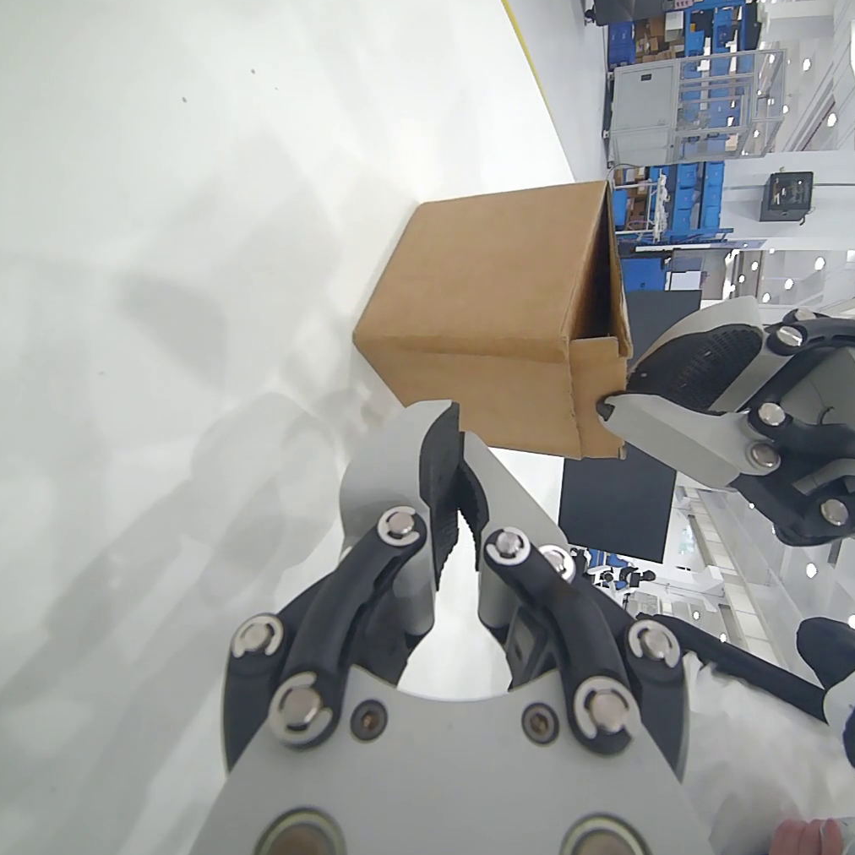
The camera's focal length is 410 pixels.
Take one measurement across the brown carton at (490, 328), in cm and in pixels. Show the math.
True size ≈ 11.9 cm
Edges: (474, 196), (505, 447)
Apparent size = √((505 − 474)² + (447 − 196)²) = 253 px
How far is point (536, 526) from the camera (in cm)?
9.5
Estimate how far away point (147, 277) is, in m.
0.091
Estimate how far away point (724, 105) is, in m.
4.529
